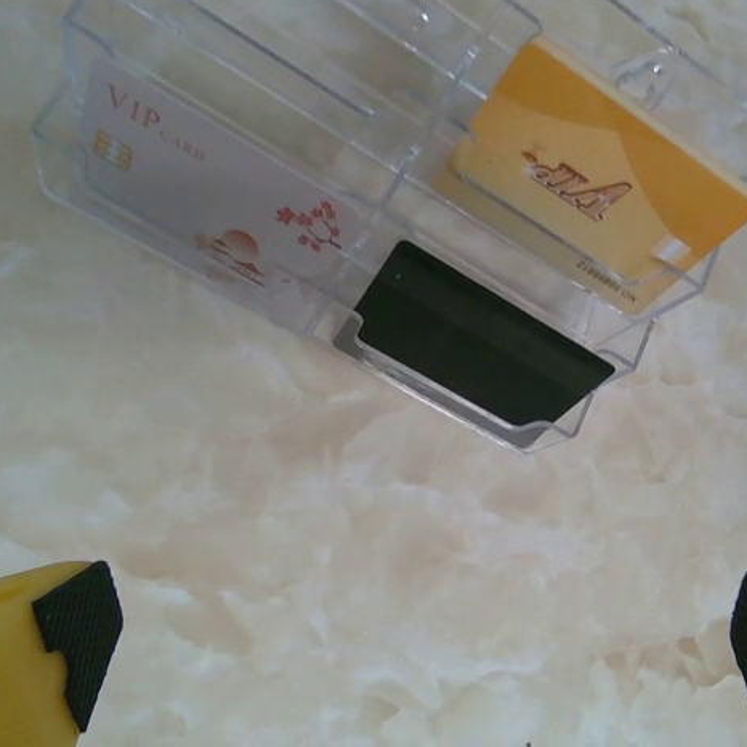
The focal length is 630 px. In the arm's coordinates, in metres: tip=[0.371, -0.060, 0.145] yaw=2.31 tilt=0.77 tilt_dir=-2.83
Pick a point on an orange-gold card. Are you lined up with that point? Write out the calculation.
Orange-gold card: at (565, 165)
Going straight down, the gripper lands at: (278, 550)
Error right in the picture ~ 0.063 m
Error up in the picture ~ 0.114 m
Picture right, in the arm's axes = (cos(yaw), sin(yaw)) = (cos(2.31), sin(2.31)) = (-0.674, 0.739)
Picture up, in the arm's axes = (-sin(yaw), cos(yaw)) = (-0.739, -0.674)
Move = error right * picture right + error up * picture up = 0.063 * (-0.674, 0.739) + 0.114 * (-0.739, -0.674) = (-0.127, -0.030) m
Goal = tip + move = (0.371, -0.060) + (-0.127, -0.030) = (0.244, -0.090) m
Length of the move = sqrt((-0.127)**2 + (-0.030)**2) = 0.130 m
Lined up (within 0.02 m)? 0.130 >= 0.02, so no
